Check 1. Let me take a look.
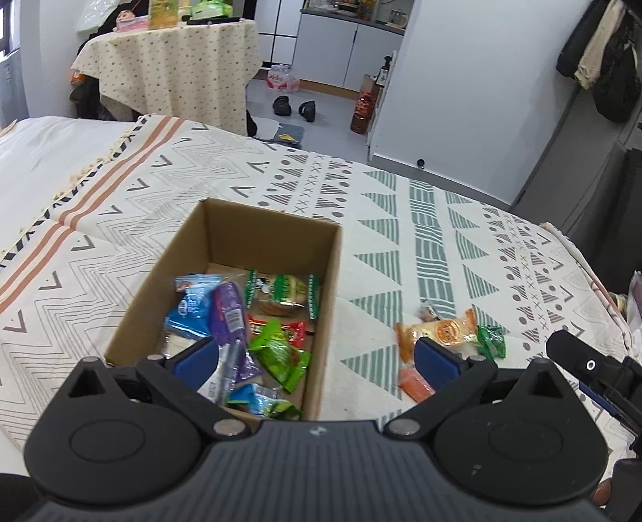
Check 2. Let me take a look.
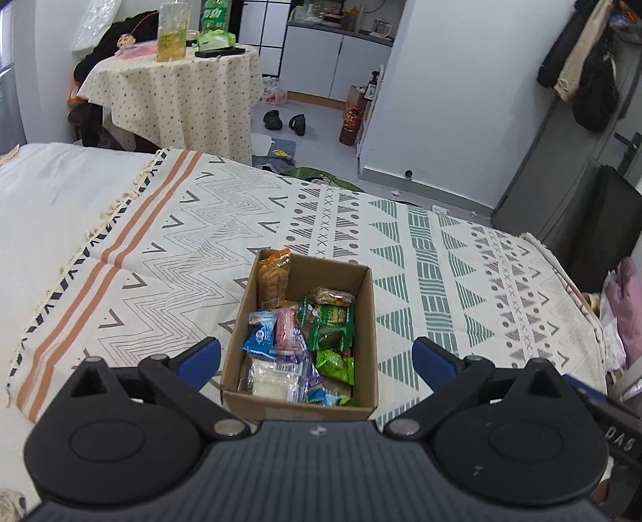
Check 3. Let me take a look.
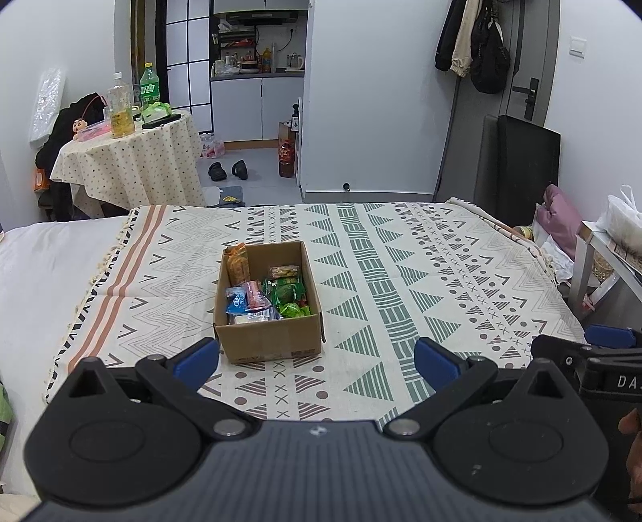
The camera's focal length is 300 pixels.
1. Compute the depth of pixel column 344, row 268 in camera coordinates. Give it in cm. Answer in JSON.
{"estimate_cm": 66.1}
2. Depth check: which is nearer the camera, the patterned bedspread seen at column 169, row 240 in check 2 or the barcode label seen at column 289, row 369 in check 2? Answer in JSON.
{"estimate": "barcode label"}
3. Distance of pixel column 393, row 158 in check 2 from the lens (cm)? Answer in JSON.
{"estimate_cm": 159.1}
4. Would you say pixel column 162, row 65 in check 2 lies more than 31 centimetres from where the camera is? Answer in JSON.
{"estimate": true}
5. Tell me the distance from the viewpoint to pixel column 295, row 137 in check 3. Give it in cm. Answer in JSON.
{"estimate_cm": 211.1}
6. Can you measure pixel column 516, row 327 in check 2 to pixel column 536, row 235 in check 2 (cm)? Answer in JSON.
{"estimate_cm": 108.3}
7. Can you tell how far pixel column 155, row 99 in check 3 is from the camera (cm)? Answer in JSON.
{"estimate_cm": 88.3}
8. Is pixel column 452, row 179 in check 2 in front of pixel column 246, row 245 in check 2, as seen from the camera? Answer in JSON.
{"estimate": false}
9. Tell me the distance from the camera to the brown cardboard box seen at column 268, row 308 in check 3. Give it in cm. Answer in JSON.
{"estimate_cm": 47.2}
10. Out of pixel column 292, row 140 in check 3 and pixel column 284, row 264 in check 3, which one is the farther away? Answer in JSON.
{"estimate": "pixel column 292, row 140 in check 3"}
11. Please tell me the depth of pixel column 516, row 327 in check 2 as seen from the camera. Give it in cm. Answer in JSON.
{"estimate_cm": 50.1}
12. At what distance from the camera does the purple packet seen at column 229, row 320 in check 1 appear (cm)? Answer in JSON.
{"estimate_cm": 26.6}
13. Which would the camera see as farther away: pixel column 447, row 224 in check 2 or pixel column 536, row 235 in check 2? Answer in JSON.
{"estimate": "pixel column 536, row 235 in check 2"}
